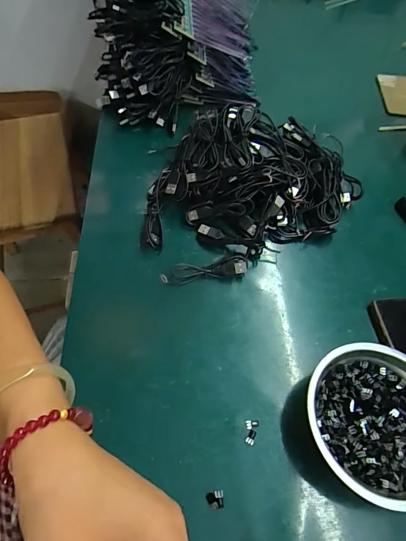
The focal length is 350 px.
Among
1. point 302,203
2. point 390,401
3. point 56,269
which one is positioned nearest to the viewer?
point 390,401

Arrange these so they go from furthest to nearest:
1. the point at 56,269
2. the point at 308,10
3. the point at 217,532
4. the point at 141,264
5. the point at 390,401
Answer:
1. the point at 56,269
2. the point at 308,10
3. the point at 141,264
4. the point at 390,401
5. the point at 217,532

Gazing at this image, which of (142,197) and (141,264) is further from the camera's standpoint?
(142,197)

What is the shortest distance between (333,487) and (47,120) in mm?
914

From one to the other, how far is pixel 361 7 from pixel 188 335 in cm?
93.6

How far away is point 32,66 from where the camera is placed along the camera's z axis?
131.0cm

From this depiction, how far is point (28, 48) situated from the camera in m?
1.264

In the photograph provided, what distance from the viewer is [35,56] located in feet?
4.231

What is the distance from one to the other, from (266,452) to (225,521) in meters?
0.061

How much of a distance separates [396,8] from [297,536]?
1.109 metres

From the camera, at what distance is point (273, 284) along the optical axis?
0.404m

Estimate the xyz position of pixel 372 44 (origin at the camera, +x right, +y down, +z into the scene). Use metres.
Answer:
(0.461, -0.613, 0.955)

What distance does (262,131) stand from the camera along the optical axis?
17.40 inches

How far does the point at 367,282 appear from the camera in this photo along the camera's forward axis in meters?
0.414

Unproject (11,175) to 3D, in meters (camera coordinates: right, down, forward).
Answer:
(-0.415, -0.206, 0.763)

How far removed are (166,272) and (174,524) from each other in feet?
0.842

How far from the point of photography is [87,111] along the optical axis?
1388 millimetres

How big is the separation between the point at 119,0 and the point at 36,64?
1.070 metres

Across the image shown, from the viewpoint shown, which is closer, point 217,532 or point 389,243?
point 217,532

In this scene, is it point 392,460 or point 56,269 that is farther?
point 56,269

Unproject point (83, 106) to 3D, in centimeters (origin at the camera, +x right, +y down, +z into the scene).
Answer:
(-46.7, -64.4, 137.8)

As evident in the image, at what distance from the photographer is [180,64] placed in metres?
0.516

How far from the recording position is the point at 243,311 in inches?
15.04
